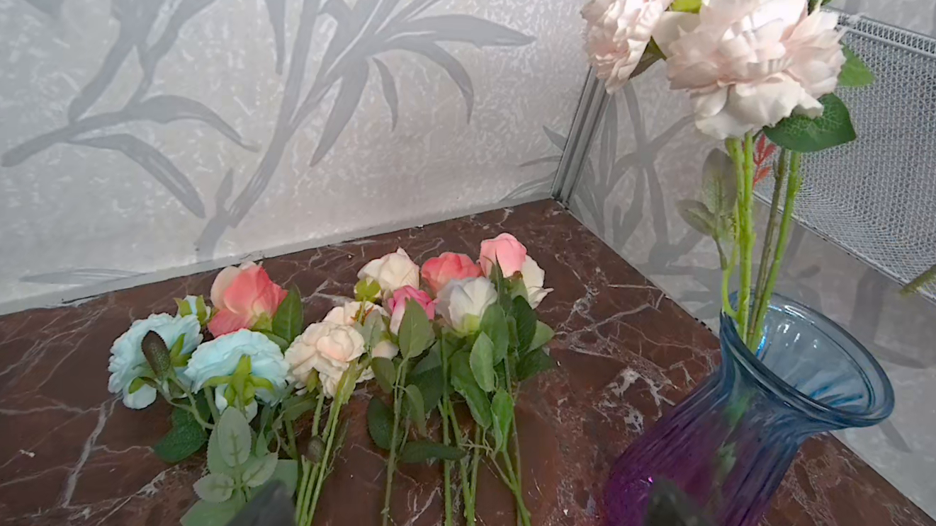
1. Copying the photo's arrangement of the vase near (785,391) and the pale blue rose near (218,356) onto a shelf, which side would the pale blue rose near (218,356) occupy, left or right?
left
2. A point further along the ray from the vase past the pale blue rose near (218,356) lies on which side of the pale blue rose near (218,356), left or right?
left
